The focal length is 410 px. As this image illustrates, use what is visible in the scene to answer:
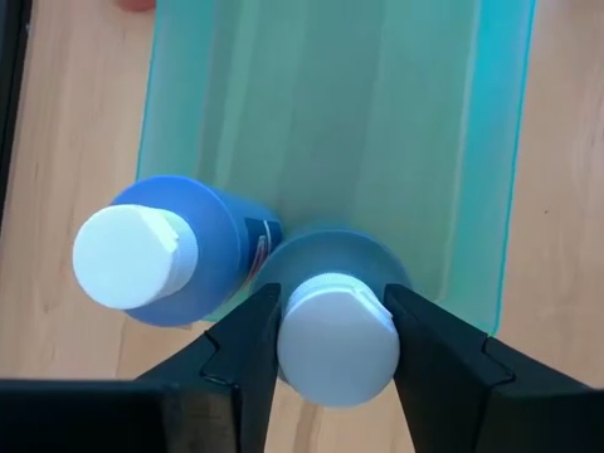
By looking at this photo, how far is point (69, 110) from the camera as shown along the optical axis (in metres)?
0.28

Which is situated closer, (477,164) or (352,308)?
(352,308)

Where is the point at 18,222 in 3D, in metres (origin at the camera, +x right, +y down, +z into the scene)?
(-0.198, -0.003, 0.278)

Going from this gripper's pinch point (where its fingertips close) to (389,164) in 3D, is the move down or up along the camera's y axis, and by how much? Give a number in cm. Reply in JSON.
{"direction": "up", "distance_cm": 6.0}

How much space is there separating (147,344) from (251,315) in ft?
0.72

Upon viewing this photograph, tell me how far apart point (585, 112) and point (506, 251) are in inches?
3.87

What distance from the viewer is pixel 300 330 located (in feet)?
0.29

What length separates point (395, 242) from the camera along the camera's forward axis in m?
0.26

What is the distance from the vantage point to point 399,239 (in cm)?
26.1

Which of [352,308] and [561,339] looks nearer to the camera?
[352,308]

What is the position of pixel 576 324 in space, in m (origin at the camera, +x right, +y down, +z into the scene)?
(0.170, 0.060, 0.253)

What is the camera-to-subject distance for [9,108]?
0.27m

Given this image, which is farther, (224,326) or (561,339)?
(561,339)

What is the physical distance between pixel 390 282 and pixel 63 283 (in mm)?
252

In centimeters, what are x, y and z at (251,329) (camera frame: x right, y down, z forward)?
(-1.0, 1.9, 7.6)

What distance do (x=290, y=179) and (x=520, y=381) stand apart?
218mm

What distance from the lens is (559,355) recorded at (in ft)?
0.83

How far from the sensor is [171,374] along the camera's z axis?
60 mm

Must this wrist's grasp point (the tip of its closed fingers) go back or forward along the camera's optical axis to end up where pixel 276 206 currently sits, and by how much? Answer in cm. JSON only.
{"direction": "forward", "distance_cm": 15.7}

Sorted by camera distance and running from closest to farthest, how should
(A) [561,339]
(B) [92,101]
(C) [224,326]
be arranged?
(C) [224,326]
(A) [561,339]
(B) [92,101]

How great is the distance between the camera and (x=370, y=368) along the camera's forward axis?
88 millimetres

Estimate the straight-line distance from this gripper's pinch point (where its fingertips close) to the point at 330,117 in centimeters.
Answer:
18.0

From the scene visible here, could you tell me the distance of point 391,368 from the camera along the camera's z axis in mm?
88

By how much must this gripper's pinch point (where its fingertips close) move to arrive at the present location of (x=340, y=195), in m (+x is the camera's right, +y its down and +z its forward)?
(0.017, -0.040, 0.154)

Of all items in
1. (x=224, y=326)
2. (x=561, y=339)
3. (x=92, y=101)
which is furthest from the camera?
(x=92, y=101)

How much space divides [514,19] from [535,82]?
0.04 m
